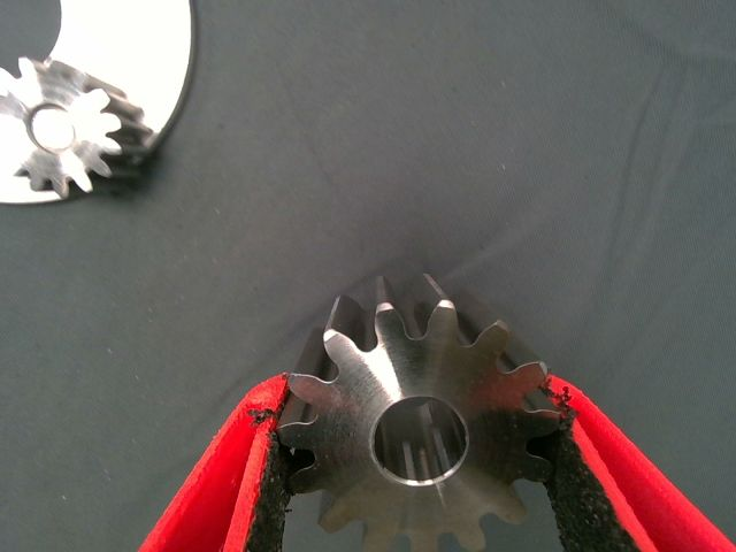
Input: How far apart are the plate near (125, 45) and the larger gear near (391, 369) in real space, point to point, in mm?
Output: It comes to 163 mm.
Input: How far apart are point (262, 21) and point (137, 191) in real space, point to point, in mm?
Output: It comes to 84 mm.
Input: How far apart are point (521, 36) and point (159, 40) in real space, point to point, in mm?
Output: It comes to 143 mm.
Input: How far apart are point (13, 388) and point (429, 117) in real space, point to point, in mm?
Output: It comes to 212 mm.
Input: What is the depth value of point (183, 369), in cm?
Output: I'd estimate 19.3 cm.
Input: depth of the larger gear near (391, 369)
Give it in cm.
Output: Its depth is about 7.4 cm.
